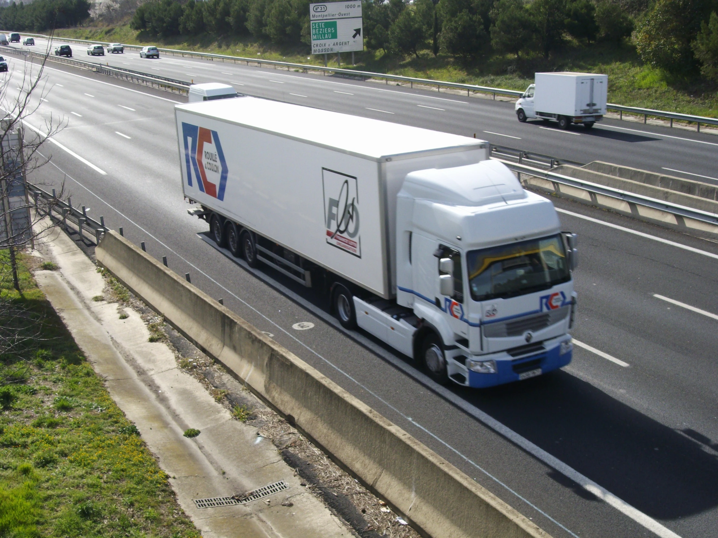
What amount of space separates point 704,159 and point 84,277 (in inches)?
832

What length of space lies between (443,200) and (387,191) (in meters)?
1.18

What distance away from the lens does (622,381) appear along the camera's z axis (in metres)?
10.5

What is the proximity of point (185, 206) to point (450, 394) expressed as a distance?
1386 cm

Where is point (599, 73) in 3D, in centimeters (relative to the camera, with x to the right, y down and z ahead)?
(1489, -1212, 4231)

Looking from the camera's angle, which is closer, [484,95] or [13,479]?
[13,479]

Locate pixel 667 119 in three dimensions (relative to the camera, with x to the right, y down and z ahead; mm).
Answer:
(14698, -7137, 32562)

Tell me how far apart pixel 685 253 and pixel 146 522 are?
1350cm

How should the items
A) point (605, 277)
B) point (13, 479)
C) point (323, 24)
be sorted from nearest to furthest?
point (13, 479)
point (605, 277)
point (323, 24)

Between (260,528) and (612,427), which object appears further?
(612,427)

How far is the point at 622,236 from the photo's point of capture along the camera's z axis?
17281mm

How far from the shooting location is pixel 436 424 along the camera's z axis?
957cm

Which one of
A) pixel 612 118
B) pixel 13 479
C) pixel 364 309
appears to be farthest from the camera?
pixel 612 118

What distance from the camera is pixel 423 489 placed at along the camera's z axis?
23.7ft

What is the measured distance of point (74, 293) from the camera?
15.2 m

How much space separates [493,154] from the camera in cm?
2575

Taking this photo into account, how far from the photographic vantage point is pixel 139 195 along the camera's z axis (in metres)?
22.8

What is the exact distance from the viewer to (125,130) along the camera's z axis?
34.3 m

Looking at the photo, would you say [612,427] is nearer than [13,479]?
No

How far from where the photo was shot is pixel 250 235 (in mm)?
16047

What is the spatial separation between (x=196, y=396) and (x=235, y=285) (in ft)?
16.1

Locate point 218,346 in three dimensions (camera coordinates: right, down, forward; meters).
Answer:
(-2.41, 1.33, 11.71)

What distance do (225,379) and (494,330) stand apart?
4425 millimetres
